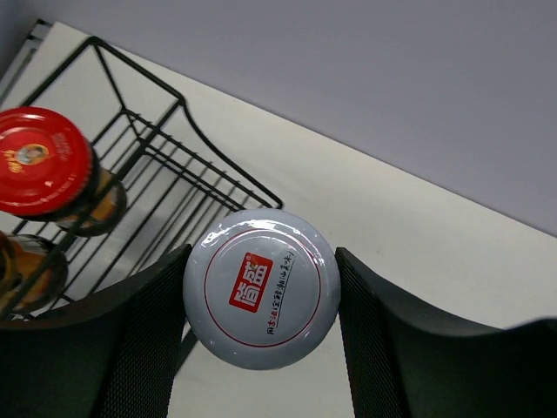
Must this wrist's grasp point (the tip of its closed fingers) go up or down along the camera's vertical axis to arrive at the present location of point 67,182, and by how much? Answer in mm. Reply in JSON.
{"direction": "up", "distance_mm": 35}

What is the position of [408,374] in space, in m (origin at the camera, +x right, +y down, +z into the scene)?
(0.025, 0.031, 0.064)

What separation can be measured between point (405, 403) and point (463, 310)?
0.552 metres

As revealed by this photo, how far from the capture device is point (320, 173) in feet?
1.752

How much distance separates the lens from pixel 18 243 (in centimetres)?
22.1

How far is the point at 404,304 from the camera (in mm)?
85

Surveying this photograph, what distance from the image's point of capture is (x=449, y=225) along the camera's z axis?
562mm

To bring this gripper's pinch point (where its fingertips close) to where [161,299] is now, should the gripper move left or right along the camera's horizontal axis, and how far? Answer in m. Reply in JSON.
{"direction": "left", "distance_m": 0.031}

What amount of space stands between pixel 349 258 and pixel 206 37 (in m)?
0.400

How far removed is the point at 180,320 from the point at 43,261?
0.141 metres

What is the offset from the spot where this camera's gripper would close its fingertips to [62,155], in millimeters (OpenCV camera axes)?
(-122, -51, 51)

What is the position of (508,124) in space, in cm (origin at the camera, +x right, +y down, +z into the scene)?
(26.9, -10.1, 39.1)

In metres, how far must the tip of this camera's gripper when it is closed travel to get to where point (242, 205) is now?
0.352

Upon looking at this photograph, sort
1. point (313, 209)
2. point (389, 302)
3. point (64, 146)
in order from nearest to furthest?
1. point (389, 302)
2. point (64, 146)
3. point (313, 209)

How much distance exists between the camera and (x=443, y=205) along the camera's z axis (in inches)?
22.34

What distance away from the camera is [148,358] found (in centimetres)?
9.8

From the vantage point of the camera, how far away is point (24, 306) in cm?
25.9

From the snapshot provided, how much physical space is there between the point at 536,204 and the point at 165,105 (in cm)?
59.0

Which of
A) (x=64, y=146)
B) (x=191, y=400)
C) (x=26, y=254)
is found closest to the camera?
(x=64, y=146)

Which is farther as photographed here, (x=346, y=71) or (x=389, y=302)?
(x=346, y=71)

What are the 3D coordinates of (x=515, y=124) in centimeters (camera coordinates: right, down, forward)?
(27.4, -10.0, 38.7)

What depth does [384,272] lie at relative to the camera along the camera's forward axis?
52.2cm

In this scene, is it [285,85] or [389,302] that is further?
[285,85]

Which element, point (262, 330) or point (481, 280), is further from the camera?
point (481, 280)

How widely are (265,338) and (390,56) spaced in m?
0.339

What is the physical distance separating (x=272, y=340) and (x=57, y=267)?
24.1 centimetres

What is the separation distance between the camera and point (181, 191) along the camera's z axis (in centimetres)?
48.4
